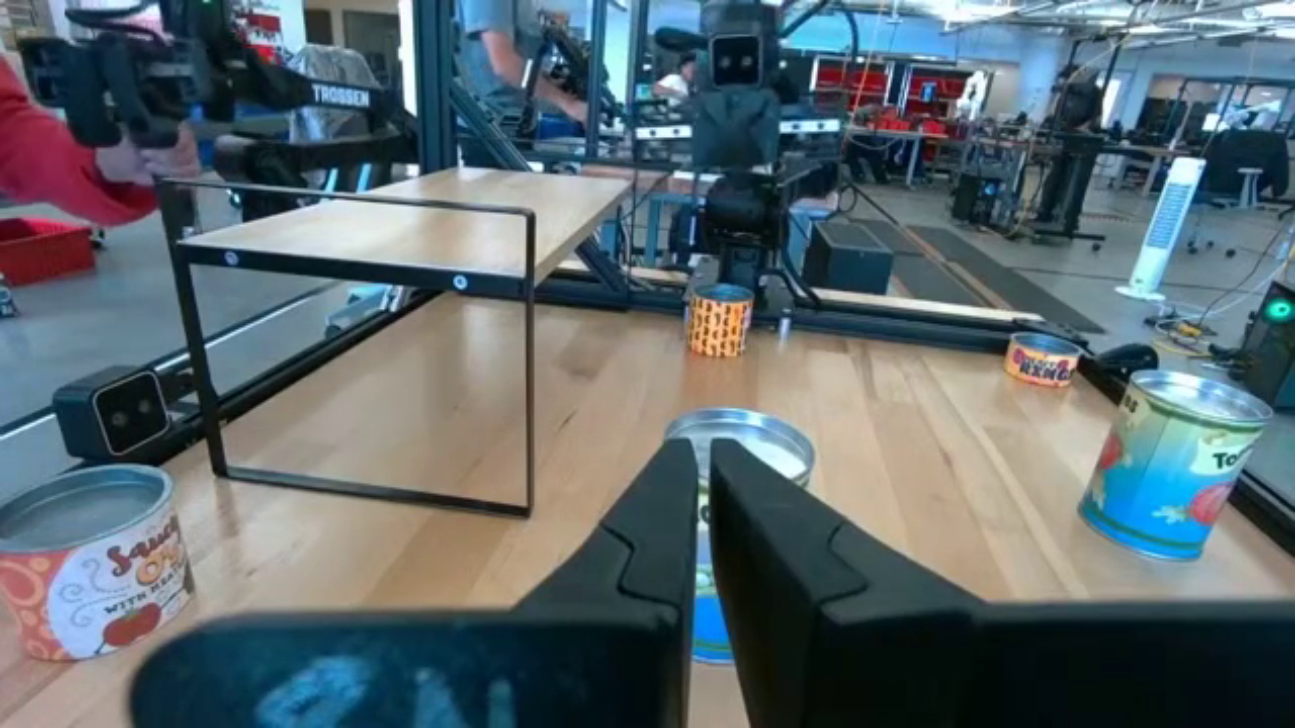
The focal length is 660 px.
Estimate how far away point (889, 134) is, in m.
4.380
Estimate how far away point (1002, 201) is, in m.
4.478
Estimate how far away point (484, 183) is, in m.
0.625
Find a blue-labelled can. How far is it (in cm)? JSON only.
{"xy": [1188, 423], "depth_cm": 36.8}
